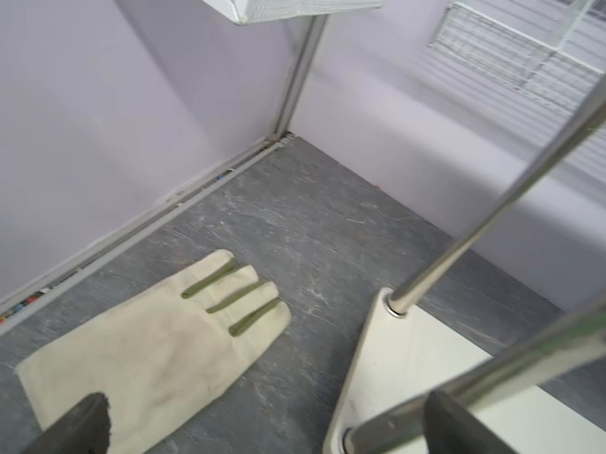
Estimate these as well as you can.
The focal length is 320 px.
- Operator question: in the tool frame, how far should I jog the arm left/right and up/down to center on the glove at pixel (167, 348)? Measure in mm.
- You'd move 91 millimetres to the left and 157 millimetres down.
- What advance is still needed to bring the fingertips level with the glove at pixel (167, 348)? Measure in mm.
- 174 millimetres forward.
